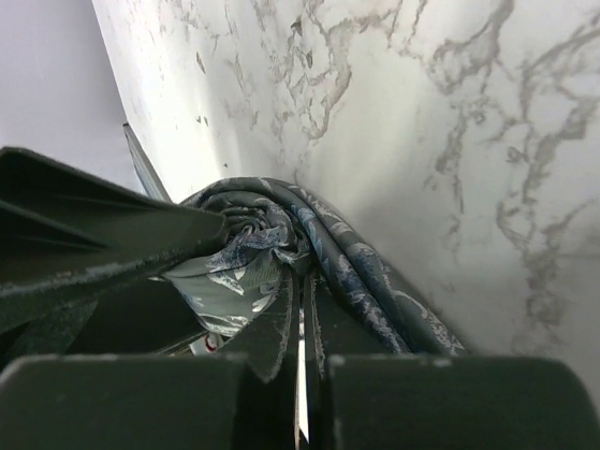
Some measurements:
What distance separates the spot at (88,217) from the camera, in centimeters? Depth: 14.2 cm.
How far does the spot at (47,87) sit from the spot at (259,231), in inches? roughly 20.5 in
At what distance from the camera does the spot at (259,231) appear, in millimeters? The spot at (259,231) sits about 140 mm away.
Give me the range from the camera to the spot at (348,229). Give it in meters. I'd estimate 0.125 m.
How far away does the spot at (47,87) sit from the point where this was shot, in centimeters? Depth: 52.6 cm.
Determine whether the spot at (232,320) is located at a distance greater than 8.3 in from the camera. no
